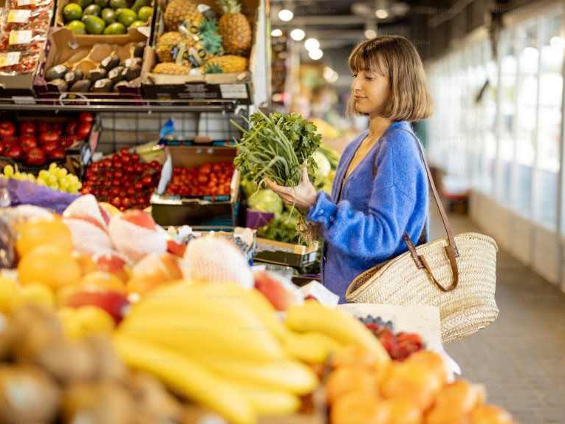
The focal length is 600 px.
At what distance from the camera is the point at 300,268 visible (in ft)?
10.6

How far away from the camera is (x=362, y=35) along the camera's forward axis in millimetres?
24912

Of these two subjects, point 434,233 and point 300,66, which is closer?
point 434,233

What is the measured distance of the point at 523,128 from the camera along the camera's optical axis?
829 centimetres

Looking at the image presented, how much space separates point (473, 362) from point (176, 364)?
12.8 feet

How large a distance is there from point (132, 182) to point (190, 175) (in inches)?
15.0

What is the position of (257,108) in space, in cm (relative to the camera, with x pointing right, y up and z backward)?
(-11, 43, -253)

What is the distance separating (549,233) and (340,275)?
206 inches

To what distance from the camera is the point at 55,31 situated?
3611mm

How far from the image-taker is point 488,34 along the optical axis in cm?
968

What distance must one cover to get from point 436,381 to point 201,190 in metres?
2.70

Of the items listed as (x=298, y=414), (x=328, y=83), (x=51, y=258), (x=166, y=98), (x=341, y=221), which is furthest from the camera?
(x=328, y=83)

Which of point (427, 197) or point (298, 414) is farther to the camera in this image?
point (427, 197)

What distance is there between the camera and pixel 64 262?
1.23 meters

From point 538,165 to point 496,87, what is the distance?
2416mm

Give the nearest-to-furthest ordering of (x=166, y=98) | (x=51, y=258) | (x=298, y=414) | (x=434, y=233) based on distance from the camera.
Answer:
(x=298, y=414) → (x=51, y=258) → (x=166, y=98) → (x=434, y=233)

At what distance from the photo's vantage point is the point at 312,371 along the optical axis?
110cm

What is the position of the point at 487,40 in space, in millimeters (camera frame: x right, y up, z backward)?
(3538, 2958, -10316)

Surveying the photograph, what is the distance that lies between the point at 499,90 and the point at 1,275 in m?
9.25

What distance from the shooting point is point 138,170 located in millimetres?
3798

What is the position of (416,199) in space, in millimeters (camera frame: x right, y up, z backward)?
(482, 44, -2162)

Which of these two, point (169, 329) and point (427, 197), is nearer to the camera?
point (169, 329)

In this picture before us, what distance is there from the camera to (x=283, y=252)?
3203mm
